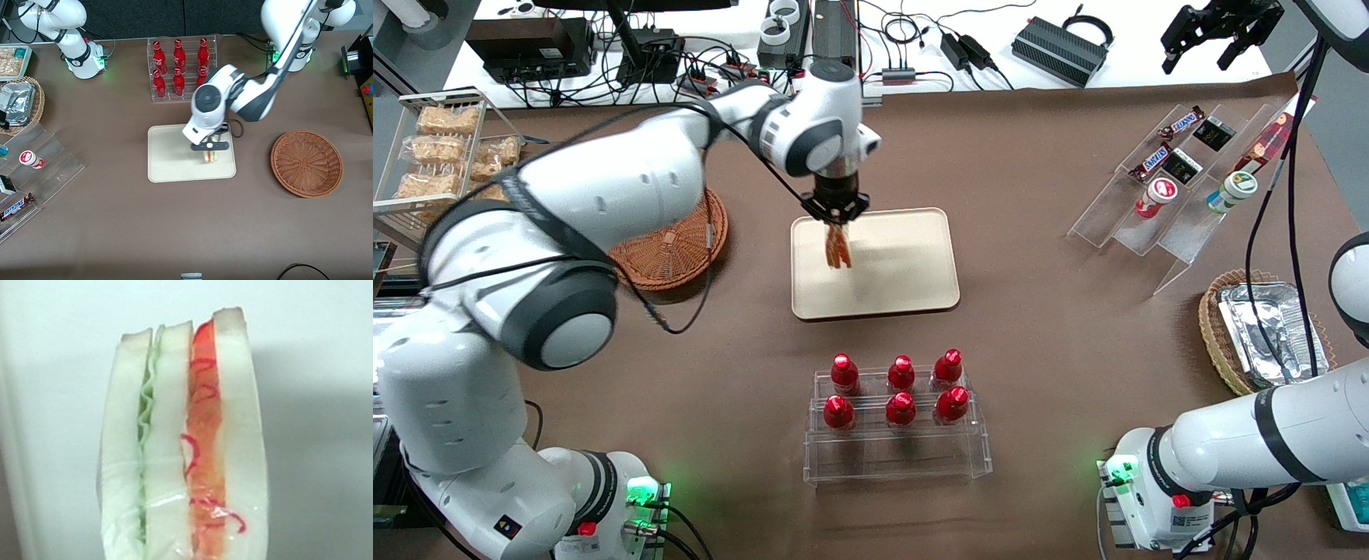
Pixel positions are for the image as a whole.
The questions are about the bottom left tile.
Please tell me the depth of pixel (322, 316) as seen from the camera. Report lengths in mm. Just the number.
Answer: 282
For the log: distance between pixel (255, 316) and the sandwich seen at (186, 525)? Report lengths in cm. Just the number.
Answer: 16.8
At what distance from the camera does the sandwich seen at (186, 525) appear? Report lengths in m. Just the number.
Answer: 0.145
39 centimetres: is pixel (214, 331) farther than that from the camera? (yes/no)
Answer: no
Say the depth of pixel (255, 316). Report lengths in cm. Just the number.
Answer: 28.6
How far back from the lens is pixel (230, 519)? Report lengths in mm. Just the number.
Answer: 144
